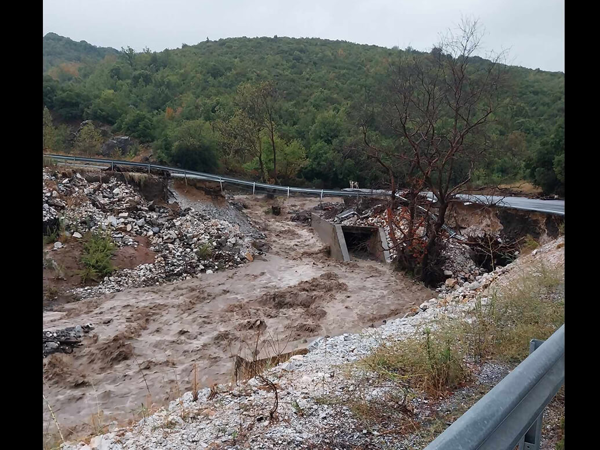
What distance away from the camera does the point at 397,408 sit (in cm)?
313

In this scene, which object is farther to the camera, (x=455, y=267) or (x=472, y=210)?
(x=472, y=210)

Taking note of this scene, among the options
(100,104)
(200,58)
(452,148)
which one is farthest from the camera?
(200,58)

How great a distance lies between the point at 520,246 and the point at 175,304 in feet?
26.0

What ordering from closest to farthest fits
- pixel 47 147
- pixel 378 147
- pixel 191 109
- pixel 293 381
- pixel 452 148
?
pixel 293 381 < pixel 452 148 < pixel 47 147 < pixel 378 147 < pixel 191 109

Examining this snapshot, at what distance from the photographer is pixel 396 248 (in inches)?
443

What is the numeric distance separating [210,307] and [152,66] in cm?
3809

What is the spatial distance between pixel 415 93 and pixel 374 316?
23.6 ft

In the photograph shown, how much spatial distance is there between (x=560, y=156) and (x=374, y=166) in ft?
30.7

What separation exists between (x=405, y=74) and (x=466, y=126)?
2991mm

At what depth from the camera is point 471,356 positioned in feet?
12.7

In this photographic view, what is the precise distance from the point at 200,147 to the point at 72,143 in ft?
20.2

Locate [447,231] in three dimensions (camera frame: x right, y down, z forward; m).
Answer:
(3.64, 0.15, 11.81)

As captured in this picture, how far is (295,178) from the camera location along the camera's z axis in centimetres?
2695

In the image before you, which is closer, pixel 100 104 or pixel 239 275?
pixel 239 275

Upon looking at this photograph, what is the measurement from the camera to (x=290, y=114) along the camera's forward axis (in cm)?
3325

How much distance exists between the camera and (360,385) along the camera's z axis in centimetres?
367

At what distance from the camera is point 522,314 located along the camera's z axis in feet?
15.5

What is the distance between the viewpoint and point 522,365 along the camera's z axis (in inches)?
61.7

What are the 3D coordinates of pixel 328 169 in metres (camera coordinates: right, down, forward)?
(1.60, -3.14, 26.99)

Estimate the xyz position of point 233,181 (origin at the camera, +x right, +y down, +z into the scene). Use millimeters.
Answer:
(-3108, -2014, 22420)

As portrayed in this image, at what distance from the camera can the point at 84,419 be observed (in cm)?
550

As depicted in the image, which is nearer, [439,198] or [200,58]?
[439,198]
